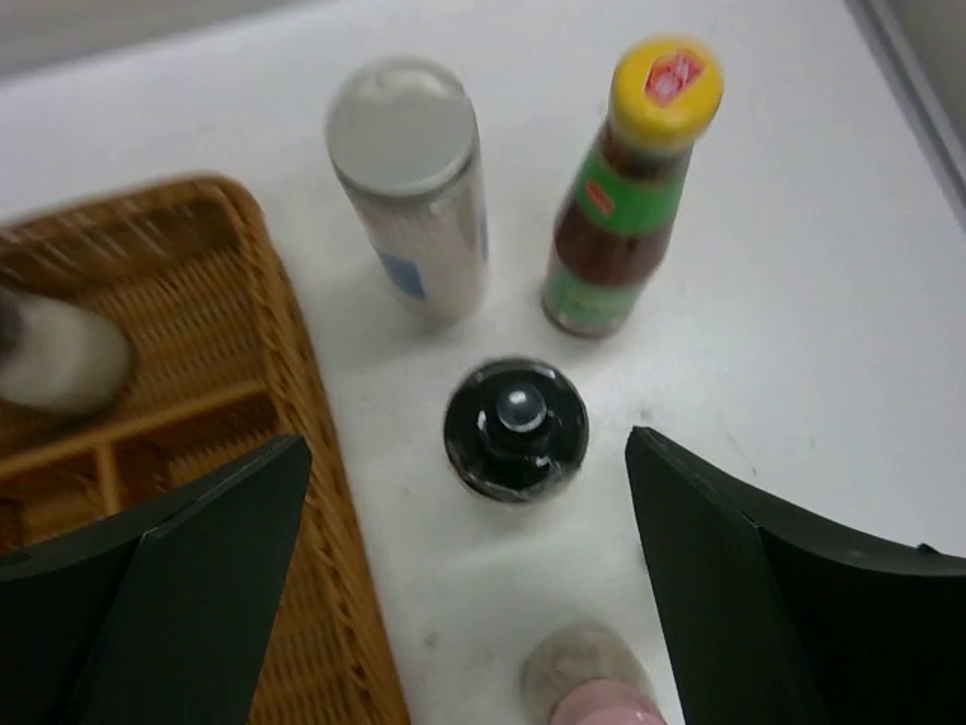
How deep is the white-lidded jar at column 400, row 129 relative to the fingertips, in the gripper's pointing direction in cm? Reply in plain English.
For the fingertips to be even with the white-lidded jar at column 400, row 129, the arm must advance 12.9 cm.

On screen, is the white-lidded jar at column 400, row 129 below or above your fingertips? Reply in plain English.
In the picture, the white-lidded jar at column 400, row 129 is above the fingertips.

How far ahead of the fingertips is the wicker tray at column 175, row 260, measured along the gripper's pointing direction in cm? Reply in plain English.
The approach depth from the fingertips to the wicker tray is about 19.9 cm.

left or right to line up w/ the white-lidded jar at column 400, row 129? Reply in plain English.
The white-lidded jar at column 400, row 129 lies to the gripper's left.

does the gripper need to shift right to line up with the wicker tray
no

